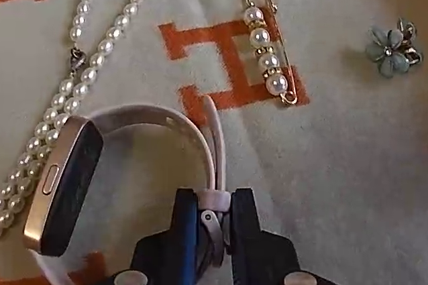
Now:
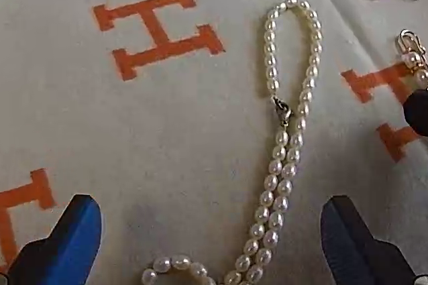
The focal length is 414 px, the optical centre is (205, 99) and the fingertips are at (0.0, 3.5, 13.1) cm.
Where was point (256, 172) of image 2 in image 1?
[34, 118]
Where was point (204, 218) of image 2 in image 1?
out of view
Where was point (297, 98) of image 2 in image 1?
[96, 47]
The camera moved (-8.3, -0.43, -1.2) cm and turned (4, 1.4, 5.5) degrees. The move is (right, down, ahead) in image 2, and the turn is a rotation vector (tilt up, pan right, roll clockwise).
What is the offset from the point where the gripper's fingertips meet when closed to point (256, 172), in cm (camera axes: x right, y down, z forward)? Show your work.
In image 1: (34, 118)
Lens distortion: large, but it has little effect on this depth
Corrected for the turn = (34, 118) rotated by (-4, -1.4, -5.5) degrees = (25, 165)
Disparity in x = 25 − 256 = -231 px
Pixels from centre = 25 − 205 = -180 px
Depth = (focal length × move right − pixels from centre × move ahead) ÷ disparity = (414 × (-8.3) − (-180) × (-1.2)) ÷ (-231) = (-3436.2 − 216) ÷ (-231) = -3652.2 ÷ (-231) = 15.8 cm
Right of the camera = (x − centre x) × depth ÷ focal length = (256 − 205) × 15.8 ÷ 414 = 1.9 cm
Down from the camera = (y − centre y) × depth ÷ focal length = (172 − 99) × 15.8 ÷ 414 = 2.8 cm
From the fingertips = (right, down, depth) − fingertips = (1.9, 2.8, 15.8) − (0.0, 3.5, 13.1) = (1.9, -0.7, 2.7) cm
Would closing now pinch that exact spot? no
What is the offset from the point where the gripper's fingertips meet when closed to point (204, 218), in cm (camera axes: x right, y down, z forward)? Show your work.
In image 1: out of view, so can't triangulate
Depth by eye ≈ 14.2 cm
Right of the camera = (x − centre x) × depth ÷ focal length = (204 − 205) × 14.2 ÷ 414 = 0.0 cm
Down from the camera = (y − centre y) × depth ÷ focal length = (218 − 99) × 14.2 ÷ 414 = 4.1 cm
From the fingertips = (right, down, depth) − fingertips = (0.0, 4.1, 14.2) − (0.0, 3.5, 13.1) = (0.0, 0.6, 1.1) cm
Would closing now pinch that exact spot? maybe
